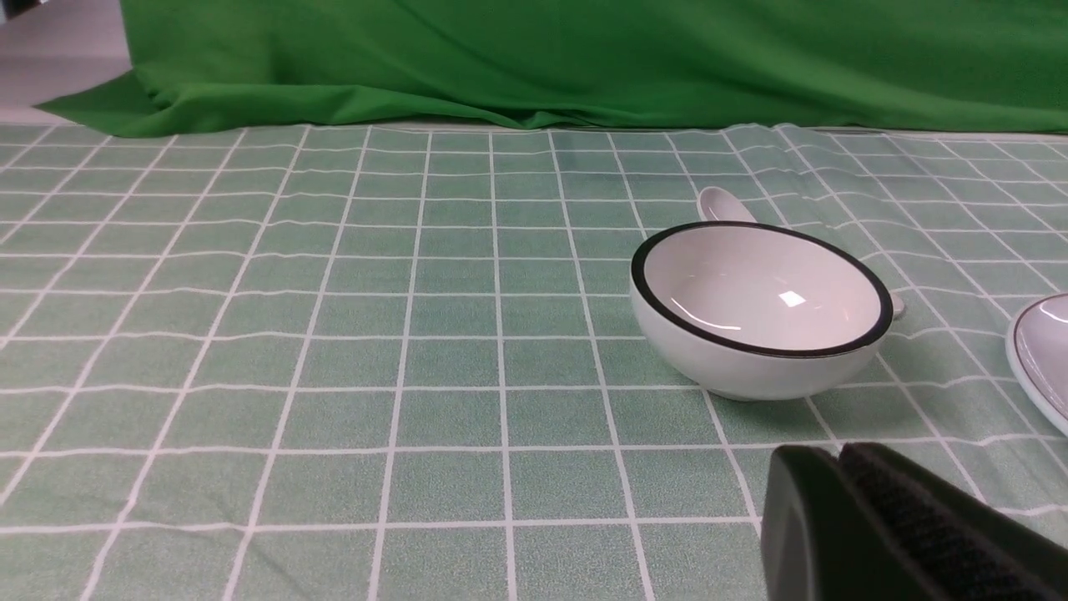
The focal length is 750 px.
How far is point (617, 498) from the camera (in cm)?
30.0
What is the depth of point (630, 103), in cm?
62.1
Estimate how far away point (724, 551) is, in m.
0.282
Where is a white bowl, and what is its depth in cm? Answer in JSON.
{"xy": [765, 310], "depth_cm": 36.5}
